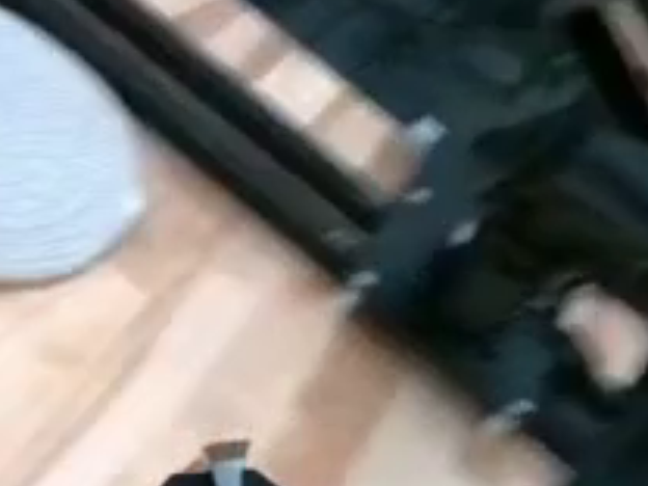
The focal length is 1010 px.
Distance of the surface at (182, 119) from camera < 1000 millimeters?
yes

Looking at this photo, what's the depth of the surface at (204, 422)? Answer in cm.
around 45.5 centimeters

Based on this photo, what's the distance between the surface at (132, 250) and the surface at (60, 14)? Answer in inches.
around 6.5 inches

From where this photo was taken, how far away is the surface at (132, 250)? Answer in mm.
around 504 millimeters

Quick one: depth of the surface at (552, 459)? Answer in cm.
around 58.6 centimeters

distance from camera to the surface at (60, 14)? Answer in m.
around 0.579 meters

